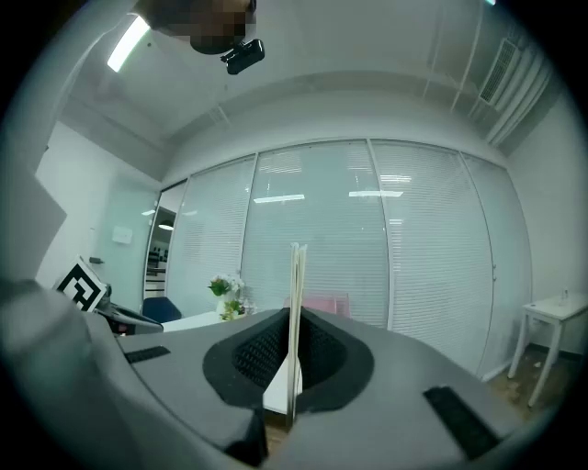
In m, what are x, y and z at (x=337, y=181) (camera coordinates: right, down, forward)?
(0.360, -0.440, 1.080)

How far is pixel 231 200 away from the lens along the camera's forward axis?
1331mm

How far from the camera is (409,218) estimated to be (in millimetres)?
857

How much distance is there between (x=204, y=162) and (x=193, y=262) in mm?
1520

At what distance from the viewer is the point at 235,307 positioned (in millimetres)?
856

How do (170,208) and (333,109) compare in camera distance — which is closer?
(333,109)

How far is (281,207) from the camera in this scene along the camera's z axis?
1.144 metres

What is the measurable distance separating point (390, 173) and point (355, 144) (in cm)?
44.5

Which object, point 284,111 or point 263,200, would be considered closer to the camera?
point 263,200

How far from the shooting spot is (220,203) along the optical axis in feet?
4.505

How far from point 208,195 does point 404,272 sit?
2.049 meters

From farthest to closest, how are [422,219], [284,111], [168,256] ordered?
1. [284,111]
2. [168,256]
3. [422,219]

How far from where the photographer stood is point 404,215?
0.872m

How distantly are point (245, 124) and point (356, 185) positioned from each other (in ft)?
6.596

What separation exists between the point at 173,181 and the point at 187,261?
1729 millimetres

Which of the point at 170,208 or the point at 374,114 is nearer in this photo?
the point at 374,114

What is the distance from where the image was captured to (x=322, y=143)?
4.076ft

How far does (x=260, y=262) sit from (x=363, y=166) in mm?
1187

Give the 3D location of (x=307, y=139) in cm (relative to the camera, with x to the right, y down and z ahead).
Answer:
(14.3, -104.0, 133.5)

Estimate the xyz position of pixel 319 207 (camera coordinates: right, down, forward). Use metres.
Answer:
(0.195, -0.213, 1.058)

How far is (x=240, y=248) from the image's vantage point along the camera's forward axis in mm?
1124

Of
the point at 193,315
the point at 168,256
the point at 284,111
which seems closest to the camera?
the point at 193,315

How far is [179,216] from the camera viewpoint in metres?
1.562
